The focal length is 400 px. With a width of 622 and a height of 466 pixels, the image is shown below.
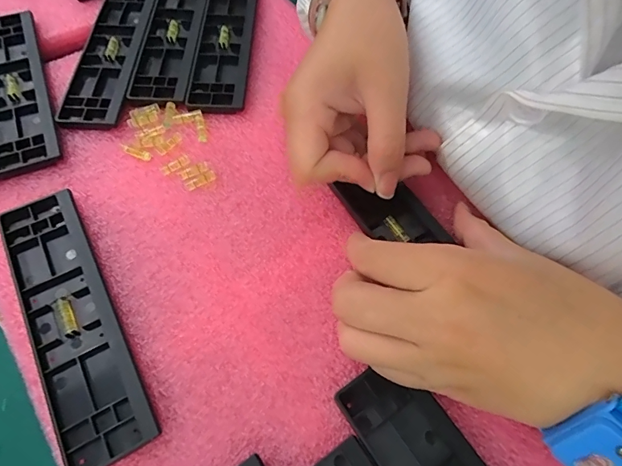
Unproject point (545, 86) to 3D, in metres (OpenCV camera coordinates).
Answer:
(0.117, -0.073, 0.198)

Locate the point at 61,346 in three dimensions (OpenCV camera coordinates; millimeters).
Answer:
(-131, 59, 213)

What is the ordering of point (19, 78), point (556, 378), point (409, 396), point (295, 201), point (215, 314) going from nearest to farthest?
point (556, 378)
point (409, 396)
point (215, 314)
point (295, 201)
point (19, 78)

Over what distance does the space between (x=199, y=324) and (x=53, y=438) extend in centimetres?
8.5

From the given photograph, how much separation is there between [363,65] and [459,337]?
0.491 feet

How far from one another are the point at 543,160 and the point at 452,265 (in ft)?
0.286

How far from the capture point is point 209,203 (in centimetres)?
26.3

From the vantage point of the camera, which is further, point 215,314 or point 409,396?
point 215,314

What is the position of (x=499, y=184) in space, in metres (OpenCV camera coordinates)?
(0.107, -0.028, 0.227)

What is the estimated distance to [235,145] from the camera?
0.285 metres

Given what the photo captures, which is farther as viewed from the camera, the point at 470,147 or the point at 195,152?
the point at 195,152

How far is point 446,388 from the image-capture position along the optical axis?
0.597ft

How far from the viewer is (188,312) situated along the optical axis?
229mm

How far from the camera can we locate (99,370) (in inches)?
8.27

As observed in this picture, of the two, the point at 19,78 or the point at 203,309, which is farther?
the point at 19,78

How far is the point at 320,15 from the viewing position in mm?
263

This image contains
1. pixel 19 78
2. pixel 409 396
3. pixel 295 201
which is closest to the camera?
pixel 409 396

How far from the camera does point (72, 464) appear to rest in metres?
0.191

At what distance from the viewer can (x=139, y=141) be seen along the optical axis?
0.279 meters

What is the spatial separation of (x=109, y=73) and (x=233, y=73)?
92mm

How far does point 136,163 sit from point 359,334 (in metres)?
0.191

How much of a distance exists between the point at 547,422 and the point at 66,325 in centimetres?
23.8

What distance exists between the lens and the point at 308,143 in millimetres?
217
